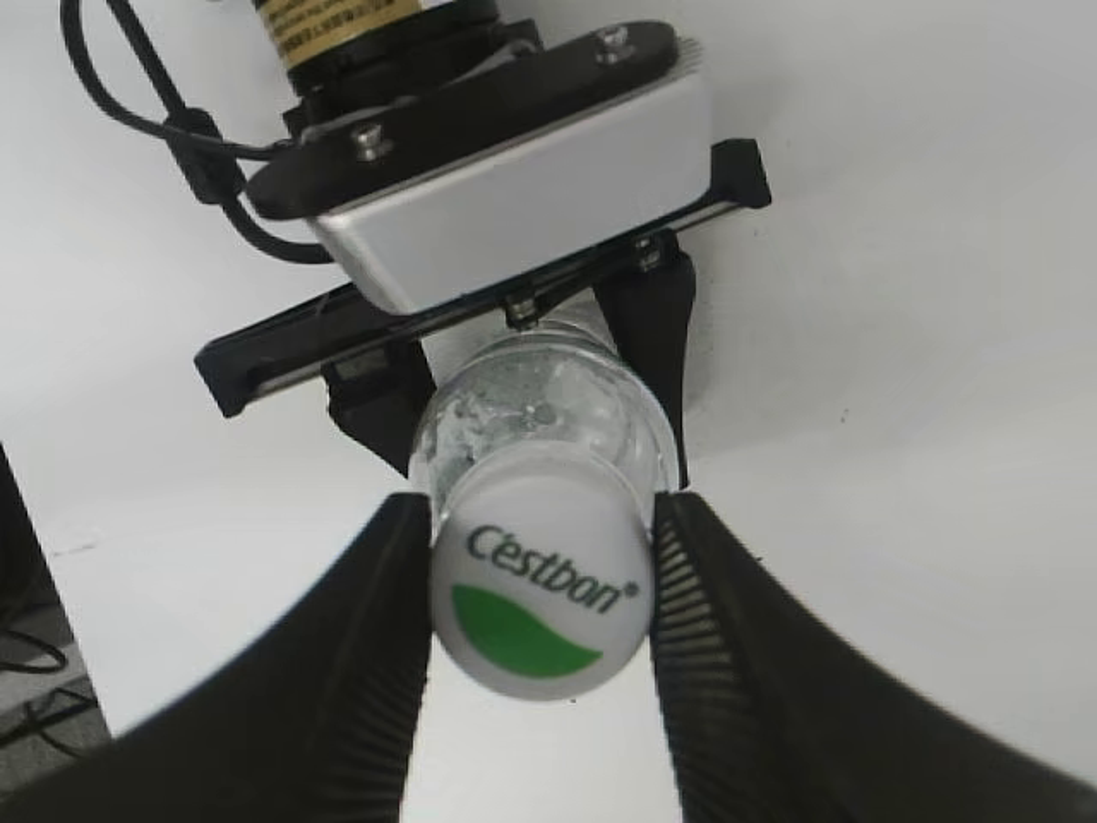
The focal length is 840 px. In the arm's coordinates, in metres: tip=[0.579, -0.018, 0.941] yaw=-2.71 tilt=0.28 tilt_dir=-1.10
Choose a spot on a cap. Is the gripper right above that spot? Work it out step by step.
Cap: pixel (535, 592)
Spot straight below the gripper: (544, 556)
Offset right in the image: about -0.001 m
Offset up in the image: about 0.000 m
Image right, in the arm's axes = (cos(yaw), sin(yaw)) = (cos(-2.71), sin(-2.71)) = (-0.908, -0.418)
Image up, in the arm's axes = (-sin(yaw), cos(yaw)) = (0.418, -0.908)
Move = offset right * image right + offset up * image up = -0.001 * (-0.908, -0.418) + 0.000 * (0.418, -0.908) = (0.001, 0.000) m
Target = tip + move = (0.579, -0.018) + (0.001, 0.000) = (0.580, -0.018) m
Length of the move = sqrt(0.001^2 + 0.000^2) = 0.001 m
Lined up (within 0.02 m)? 0.001 < 0.02, so yes
